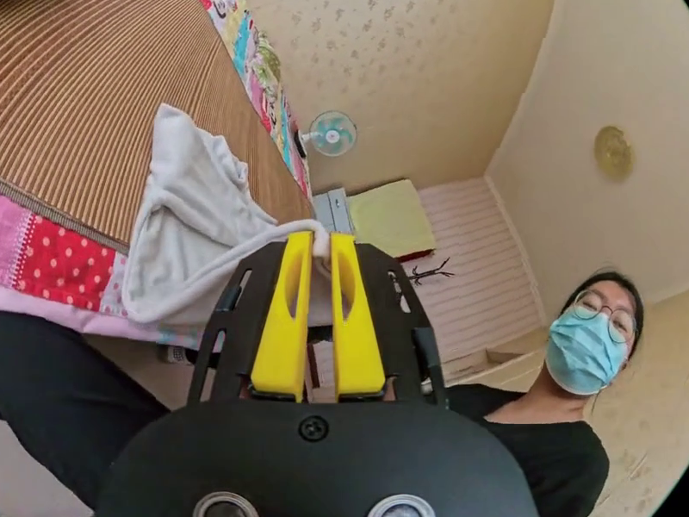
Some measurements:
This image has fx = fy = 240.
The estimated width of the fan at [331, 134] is 46.7cm.
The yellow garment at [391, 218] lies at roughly 359.4cm from the camera.
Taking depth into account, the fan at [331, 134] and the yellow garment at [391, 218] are 175.0cm apart.
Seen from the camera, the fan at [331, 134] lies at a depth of 231.5cm.
